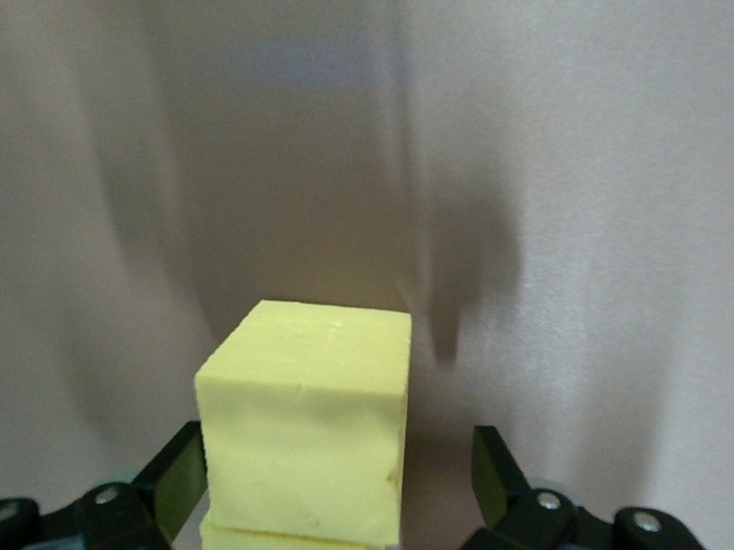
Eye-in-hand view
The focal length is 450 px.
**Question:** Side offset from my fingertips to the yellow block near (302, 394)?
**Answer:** Left by 0.3 inches.

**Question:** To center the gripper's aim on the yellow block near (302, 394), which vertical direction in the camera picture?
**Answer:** Up.

